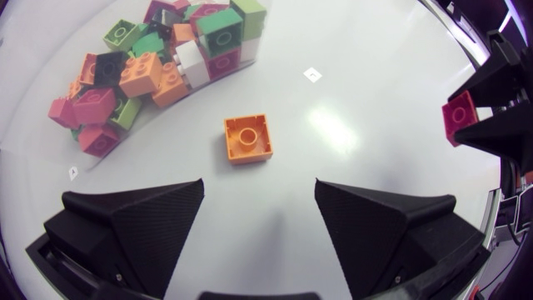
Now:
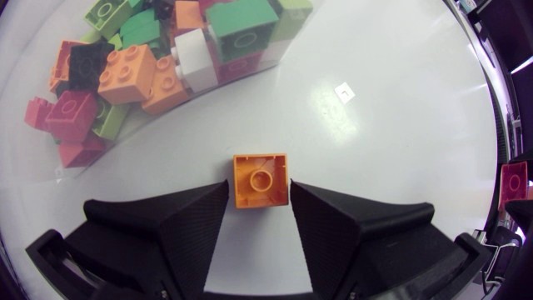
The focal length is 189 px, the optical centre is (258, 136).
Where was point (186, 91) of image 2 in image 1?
[186, 86]
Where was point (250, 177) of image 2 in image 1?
[238, 135]
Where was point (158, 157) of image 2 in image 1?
[165, 142]
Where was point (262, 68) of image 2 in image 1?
[243, 66]
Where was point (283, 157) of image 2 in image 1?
[263, 116]
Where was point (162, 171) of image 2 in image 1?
[168, 152]
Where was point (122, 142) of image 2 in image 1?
[133, 136]
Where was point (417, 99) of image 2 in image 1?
[387, 73]
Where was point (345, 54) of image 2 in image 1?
[310, 48]
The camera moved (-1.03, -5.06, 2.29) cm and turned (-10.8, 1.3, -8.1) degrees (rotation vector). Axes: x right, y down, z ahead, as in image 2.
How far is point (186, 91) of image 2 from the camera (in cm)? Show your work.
In image 1: (186, 86)
Lens distortion: too large to triangulate
Depth ≈ 11.5 cm
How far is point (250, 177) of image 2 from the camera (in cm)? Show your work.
In image 1: (238, 135)
Lens distortion: small
Corrected for the turn = (238, 135) rotated by (10.8, -1.3, 8.1) degrees = (236, 96)
Disparity in y = 96 - 177 = -81 px
Pixels from centre = 96 - 136 = -40 px
Depth = (focal length × move down - pixels from centre × move ahead) / disparity = (189 × (-5.06) - (-40) × 2.29) / (-81) = (-956.34 - (-91.6)) / (-81) = -864.74 / (-81) = 10.7 cm
